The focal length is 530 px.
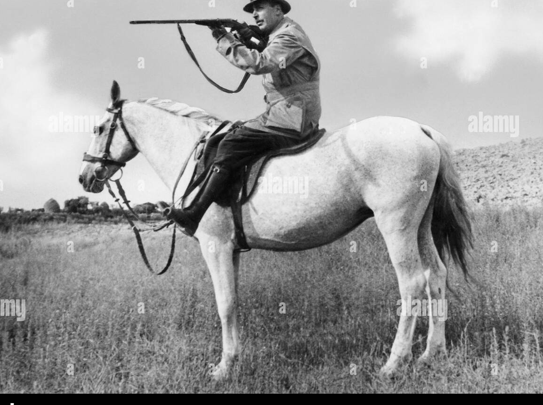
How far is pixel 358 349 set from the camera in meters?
5.75

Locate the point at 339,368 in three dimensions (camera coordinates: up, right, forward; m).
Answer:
(-1.68, 0.69, 5.36)

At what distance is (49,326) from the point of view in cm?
623

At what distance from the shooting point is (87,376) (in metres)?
5.05

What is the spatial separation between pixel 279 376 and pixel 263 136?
2.34 meters

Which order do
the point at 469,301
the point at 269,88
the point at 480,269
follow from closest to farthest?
the point at 269,88
the point at 469,301
the point at 480,269

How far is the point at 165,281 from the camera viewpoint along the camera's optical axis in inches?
324

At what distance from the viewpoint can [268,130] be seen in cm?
529

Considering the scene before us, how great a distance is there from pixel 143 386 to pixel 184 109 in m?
2.88

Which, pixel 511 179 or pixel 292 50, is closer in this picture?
pixel 292 50

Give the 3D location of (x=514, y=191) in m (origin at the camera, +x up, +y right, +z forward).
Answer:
(0.29, 6.47, 14.03)

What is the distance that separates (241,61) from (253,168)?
1.05 m

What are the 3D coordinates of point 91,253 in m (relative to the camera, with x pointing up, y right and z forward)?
(-1.07, -3.79, 11.32)

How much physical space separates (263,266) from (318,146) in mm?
3678

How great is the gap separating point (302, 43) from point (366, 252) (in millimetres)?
4678

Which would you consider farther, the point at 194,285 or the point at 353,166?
the point at 194,285

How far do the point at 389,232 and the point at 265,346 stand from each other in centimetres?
188

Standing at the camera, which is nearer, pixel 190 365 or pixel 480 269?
pixel 190 365

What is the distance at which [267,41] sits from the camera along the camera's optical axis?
5.55 meters

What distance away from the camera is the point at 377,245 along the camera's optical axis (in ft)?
30.5

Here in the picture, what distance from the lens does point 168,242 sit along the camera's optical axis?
12.3 meters

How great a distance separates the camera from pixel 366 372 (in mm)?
5164
